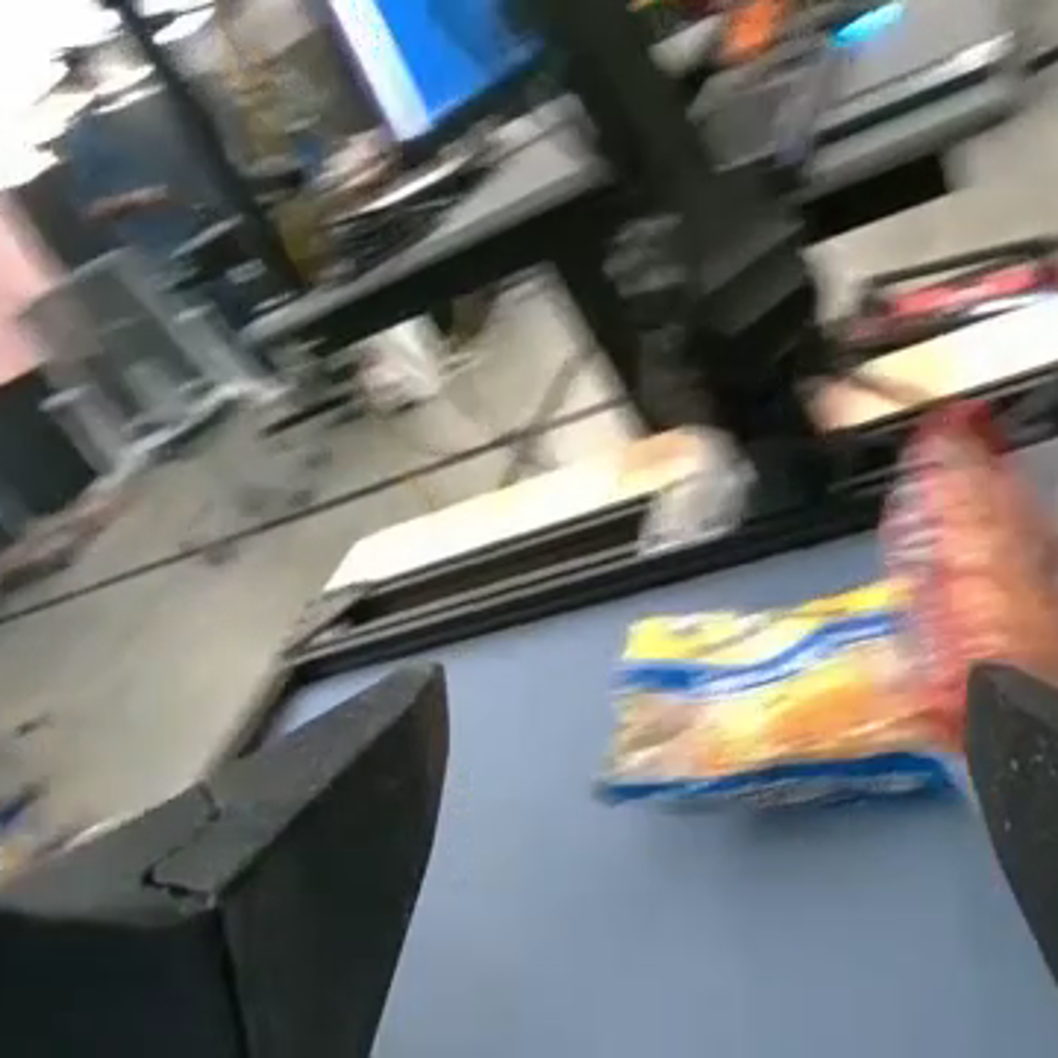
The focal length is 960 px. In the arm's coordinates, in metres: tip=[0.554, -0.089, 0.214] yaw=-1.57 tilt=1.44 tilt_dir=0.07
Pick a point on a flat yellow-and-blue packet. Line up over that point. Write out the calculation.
Flat yellow-and-blue packet: pixel (789, 700)
Where the gripper would land: below the image
Error right in the image ≈ -0.021 m
Error up in the image ≈ 0.194 m
Image right, in the arm's axes = (cos(yaw), sin(yaw)) = (cos(-1.57), sin(-1.57)) = (0.001, -1.000)
Image up, in the arm's axes = (-sin(yaw), cos(yaw)) = (1.000, 0.001)
Move = error right × image right + error up × image up = -0.021 × (0.001, -1.000) + 0.194 × (1.000, 0.001) = (0.194, 0.021) m
Goal = tip + move = (0.554, -0.089) + (0.194, 0.021) = (0.748, -0.068) m
Distance to move = √(0.194² + 0.021²) = 0.195 m
Lined up before moving (within 0.02 m)? 0.195 ≥ 0.02, so no
